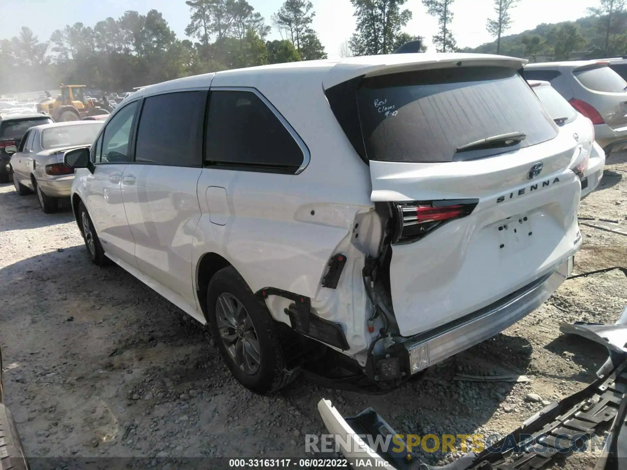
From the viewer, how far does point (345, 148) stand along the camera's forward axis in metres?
2.24

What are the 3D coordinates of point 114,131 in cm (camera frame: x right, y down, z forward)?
(-188, -99, 452)

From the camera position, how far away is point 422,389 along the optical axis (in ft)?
9.83

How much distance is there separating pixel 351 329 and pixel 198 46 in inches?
2736

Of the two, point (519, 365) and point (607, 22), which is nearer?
point (519, 365)

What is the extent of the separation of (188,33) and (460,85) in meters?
71.9

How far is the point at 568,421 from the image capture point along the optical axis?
2107 mm

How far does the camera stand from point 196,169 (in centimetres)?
314

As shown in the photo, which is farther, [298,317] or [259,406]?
[259,406]

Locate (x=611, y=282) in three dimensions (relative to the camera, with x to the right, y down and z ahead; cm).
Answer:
(259, 41, 414)

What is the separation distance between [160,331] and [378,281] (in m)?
2.51

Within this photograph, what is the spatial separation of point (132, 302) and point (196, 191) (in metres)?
2.13

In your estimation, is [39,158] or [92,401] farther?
[39,158]

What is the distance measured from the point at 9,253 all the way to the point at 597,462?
7.08 meters

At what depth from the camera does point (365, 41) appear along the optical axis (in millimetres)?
37062

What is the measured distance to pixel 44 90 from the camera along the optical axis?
79.4 meters

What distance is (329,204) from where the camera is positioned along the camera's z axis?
7.29ft

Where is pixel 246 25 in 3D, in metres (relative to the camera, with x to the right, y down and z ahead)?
(-8.98, -27.90, 63.41)

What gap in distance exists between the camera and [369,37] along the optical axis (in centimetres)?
3681

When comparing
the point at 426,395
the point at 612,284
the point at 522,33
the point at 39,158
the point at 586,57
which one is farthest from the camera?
the point at 522,33

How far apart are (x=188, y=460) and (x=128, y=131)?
278 cm

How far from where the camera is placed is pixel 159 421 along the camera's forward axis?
2.92 meters

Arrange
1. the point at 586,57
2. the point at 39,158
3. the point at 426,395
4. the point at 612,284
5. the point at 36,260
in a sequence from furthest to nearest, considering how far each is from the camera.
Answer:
1. the point at 586,57
2. the point at 39,158
3. the point at 36,260
4. the point at 612,284
5. the point at 426,395
